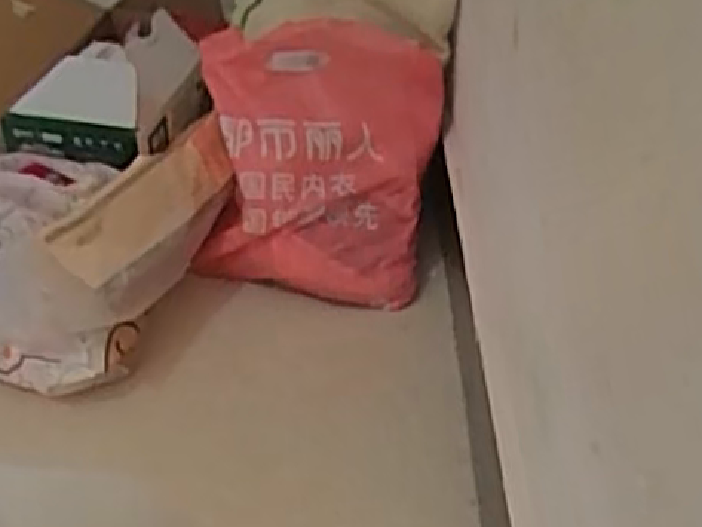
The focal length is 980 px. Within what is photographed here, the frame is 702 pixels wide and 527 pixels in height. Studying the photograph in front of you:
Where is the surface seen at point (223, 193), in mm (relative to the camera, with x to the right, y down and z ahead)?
(-129, -70, 994)

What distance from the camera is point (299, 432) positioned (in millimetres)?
940

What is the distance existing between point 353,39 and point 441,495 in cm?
45.3

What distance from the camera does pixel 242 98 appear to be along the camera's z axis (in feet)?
3.303

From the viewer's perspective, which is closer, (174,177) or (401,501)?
(401,501)

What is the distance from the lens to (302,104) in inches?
41.53

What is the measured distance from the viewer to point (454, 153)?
107.7 centimetres

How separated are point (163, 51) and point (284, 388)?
0.411 meters

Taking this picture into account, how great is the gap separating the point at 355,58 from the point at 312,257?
0.209 m

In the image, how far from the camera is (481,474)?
80.5 cm

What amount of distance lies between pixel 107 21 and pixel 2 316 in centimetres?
41.9

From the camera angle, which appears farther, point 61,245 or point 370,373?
point 370,373

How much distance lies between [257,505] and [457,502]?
7.00 inches

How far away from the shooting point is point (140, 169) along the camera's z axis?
3.135 ft

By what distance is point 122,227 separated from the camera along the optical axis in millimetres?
941

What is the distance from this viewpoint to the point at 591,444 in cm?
51.2

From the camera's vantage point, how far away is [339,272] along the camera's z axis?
104.1cm

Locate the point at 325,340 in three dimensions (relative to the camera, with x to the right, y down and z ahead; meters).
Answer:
(-0.027, 0.082, 1.038)

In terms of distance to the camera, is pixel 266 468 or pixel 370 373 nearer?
pixel 266 468

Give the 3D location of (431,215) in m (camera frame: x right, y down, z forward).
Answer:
(0.086, -0.051, 1.067)

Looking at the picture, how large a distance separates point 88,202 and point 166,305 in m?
0.154
